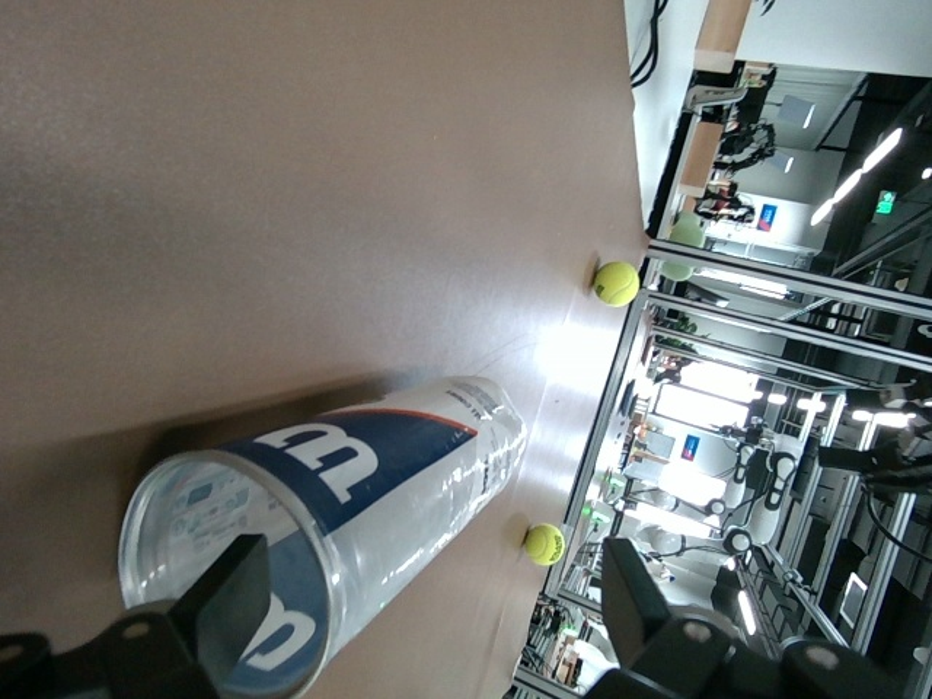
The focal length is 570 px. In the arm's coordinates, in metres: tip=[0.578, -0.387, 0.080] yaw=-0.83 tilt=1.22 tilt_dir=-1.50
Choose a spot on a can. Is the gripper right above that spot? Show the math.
Can: pixel (357, 494)
Spot straight below the gripper: (363, 538)
Offset right in the picture ≈ 0.009 m
Offset up in the picture ≈ 0.005 m
Picture right, in the arm's axes = (cos(yaw), sin(yaw)) = (cos(-0.83), sin(-0.83)) = (0.675, -0.738)
Picture up, in the arm's axes = (-sin(yaw), cos(yaw)) = (0.738, 0.675)
Move = offset right × picture right + offset up × picture up = 0.009 × (0.675, -0.738) + 0.005 × (0.738, 0.675) = (0.010, -0.003) m
Target = tip + move = (0.578, -0.387) + (0.010, -0.003) = (0.588, -0.390) m
Distance to move = √(0.010² + (-0.003)²) = 0.010 m
Lined up (within 0.02 m)? 0.010 < 0.02, so yes
